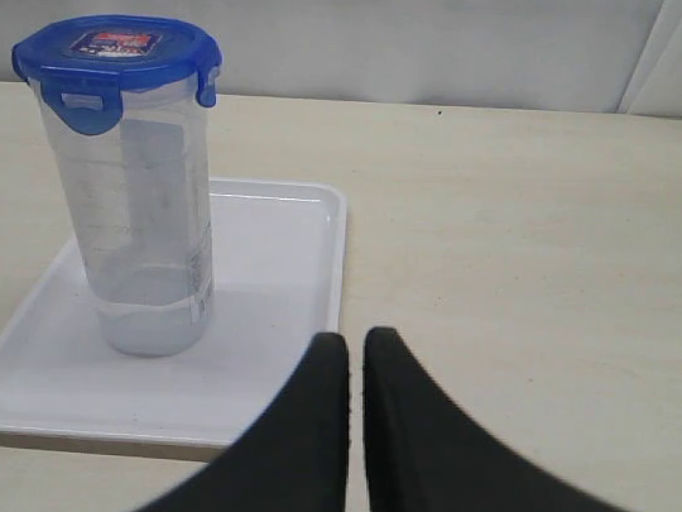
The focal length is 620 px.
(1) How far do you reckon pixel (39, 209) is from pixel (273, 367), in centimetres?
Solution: 25.3 cm
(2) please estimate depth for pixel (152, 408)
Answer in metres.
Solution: 0.342 m
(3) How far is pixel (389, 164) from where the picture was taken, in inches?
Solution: 22.9 in
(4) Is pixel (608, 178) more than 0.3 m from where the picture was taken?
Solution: yes
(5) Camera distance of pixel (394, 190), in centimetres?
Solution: 54.2 cm
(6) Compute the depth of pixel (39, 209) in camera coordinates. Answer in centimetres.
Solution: 49.0 cm
